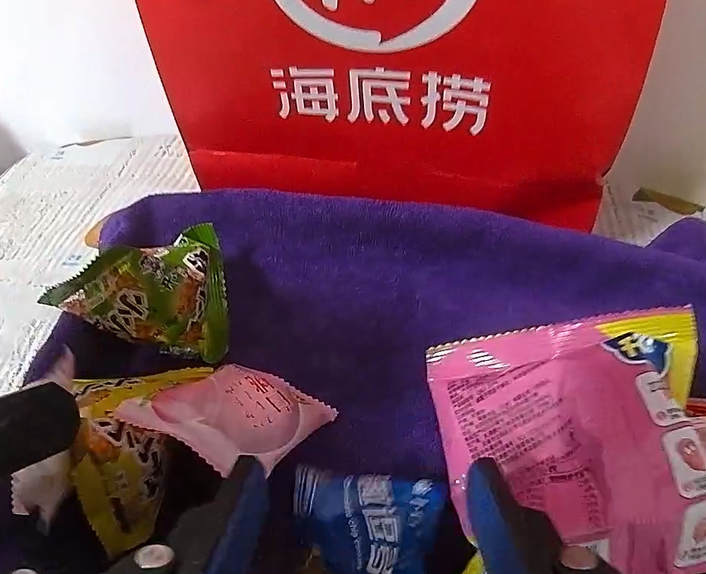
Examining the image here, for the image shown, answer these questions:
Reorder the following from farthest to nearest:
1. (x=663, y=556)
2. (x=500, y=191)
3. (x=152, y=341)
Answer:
1. (x=500, y=191)
2. (x=152, y=341)
3. (x=663, y=556)

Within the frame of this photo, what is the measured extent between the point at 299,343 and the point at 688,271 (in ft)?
0.647

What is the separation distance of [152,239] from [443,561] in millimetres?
208

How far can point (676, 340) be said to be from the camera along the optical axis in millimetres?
136

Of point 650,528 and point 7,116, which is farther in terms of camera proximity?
point 7,116

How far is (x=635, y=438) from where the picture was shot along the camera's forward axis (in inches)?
4.23

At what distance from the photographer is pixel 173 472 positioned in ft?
0.545

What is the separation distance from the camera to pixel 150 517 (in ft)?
0.481

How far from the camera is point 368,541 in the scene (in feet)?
0.456

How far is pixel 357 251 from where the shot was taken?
0.228 metres

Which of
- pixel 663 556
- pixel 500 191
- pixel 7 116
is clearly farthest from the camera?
pixel 7 116

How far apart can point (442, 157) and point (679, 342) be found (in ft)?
0.420

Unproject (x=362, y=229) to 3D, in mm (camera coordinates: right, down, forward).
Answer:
(4, -28, 225)

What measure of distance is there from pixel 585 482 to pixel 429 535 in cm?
6.2

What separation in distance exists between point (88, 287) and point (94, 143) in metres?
0.280

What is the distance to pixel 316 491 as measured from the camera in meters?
0.157

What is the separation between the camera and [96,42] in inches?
12.14

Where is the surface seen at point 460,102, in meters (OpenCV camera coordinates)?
(0.044, -0.078, 0.182)

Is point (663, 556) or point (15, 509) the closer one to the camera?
point (663, 556)

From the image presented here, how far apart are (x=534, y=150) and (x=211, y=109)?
0.507 feet

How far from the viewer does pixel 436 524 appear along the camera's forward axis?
0.147 m

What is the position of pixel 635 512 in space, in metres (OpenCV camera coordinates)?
(0.072, 0.055, 0.093)

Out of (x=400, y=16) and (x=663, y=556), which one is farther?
(x=400, y=16)
